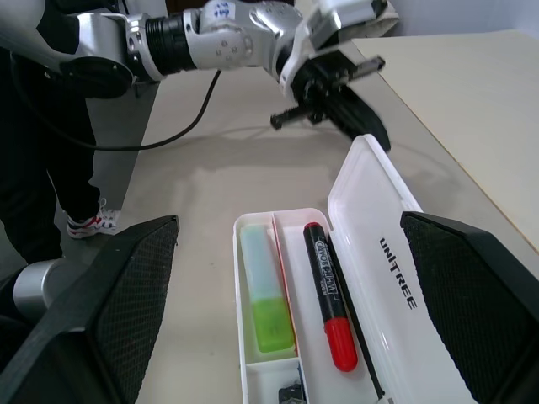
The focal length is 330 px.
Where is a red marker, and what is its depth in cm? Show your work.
Pixel: (330, 298)
Endpoints: (319, 300), (340, 294)
Size in the image = √((340 - 319)² + (300 - 294)²) = 22 px
Actual size ≈ 1.7 cm
Depth = focal length × actual size / size in the image = 330 × 1.7 / 22 = 25.5 cm
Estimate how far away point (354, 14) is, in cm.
23.7
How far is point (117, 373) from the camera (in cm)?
6.2
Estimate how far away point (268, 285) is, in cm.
26.9
